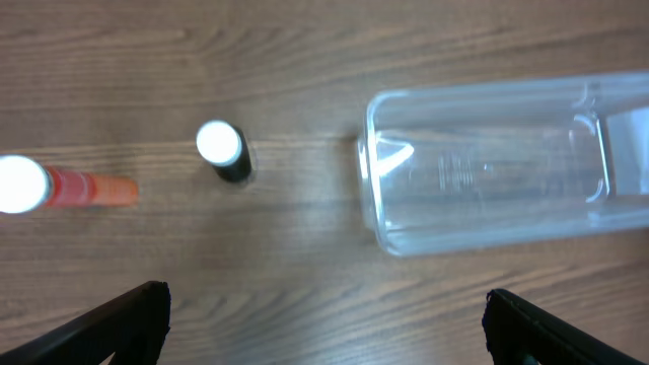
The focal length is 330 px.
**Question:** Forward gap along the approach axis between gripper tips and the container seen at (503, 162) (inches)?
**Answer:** That'd be 11.0 inches.

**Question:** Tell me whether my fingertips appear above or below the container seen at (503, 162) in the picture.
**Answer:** In the picture, the fingertips are below the container seen at (503, 162).

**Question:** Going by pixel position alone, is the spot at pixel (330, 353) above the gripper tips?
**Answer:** No.

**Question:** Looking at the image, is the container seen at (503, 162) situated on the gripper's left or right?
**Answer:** Looks like right.

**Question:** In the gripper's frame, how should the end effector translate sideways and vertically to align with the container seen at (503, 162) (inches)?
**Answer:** Move the gripper 8.0 inches right and 2.8 inches down.

